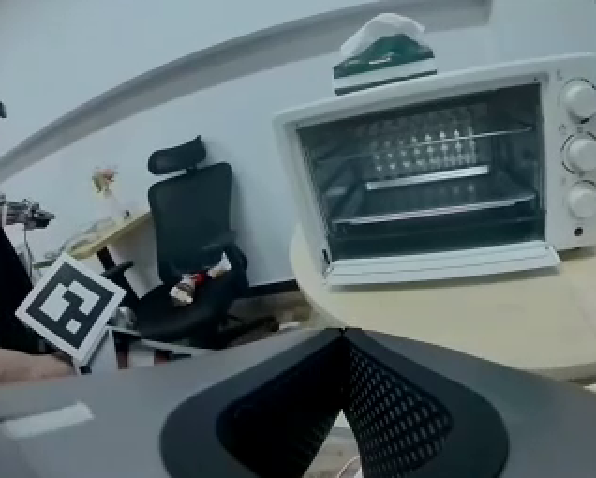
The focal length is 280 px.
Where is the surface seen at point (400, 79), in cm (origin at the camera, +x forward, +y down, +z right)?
(33.7, -22.2, 13.9)

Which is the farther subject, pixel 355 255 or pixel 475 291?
pixel 355 255

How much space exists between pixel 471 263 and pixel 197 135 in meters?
1.494

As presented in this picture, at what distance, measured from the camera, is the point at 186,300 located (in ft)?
3.668

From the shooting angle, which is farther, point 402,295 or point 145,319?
point 145,319

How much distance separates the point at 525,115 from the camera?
0.262m

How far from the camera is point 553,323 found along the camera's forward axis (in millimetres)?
226

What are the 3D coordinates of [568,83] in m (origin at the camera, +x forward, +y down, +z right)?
(0.192, -0.161, 0.292)

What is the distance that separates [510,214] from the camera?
13.31 inches

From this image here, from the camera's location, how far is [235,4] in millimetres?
1048

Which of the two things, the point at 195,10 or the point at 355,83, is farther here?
the point at 195,10

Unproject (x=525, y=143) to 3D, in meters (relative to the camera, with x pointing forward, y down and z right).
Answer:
(0.296, -0.124, 0.310)

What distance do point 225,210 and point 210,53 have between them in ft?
2.656

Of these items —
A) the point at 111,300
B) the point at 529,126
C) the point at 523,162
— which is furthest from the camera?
the point at 523,162

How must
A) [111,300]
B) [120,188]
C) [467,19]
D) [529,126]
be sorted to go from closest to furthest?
[111,300] < [529,126] < [467,19] < [120,188]

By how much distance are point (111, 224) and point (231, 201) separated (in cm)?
72.5

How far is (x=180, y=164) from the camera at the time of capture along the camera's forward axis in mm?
1477

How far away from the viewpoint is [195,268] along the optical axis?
1.467m

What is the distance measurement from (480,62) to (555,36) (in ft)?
1.479

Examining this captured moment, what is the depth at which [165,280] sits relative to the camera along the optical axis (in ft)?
4.925

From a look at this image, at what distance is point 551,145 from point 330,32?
4.157ft

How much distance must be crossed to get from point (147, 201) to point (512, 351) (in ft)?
6.187

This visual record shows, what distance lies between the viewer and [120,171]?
64.53 inches
